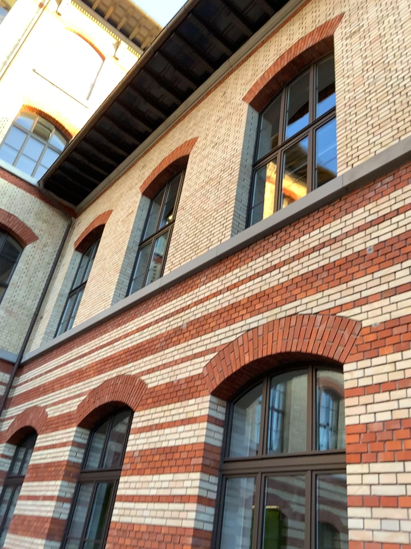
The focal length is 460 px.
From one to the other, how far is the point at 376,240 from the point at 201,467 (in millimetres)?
2839

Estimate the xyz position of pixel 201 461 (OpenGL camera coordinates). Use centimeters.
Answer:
(-4, -198, -470)

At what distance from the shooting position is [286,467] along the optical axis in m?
4.08

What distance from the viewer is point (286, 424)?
4324 mm

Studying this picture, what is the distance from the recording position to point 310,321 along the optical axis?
434 cm

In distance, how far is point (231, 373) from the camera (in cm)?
485

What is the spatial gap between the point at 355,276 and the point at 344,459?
5.07 feet

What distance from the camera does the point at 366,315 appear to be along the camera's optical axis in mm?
3828

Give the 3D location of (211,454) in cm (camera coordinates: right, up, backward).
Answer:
(7, -189, -466)

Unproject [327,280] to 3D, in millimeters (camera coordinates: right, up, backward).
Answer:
(1178, -115, -4371)

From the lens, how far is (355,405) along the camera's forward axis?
11.6ft

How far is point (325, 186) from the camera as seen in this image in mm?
4848

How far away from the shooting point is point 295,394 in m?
4.36

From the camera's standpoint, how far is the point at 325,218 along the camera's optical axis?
15.7 feet

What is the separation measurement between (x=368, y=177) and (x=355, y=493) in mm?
2839

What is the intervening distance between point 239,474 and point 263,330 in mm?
1435
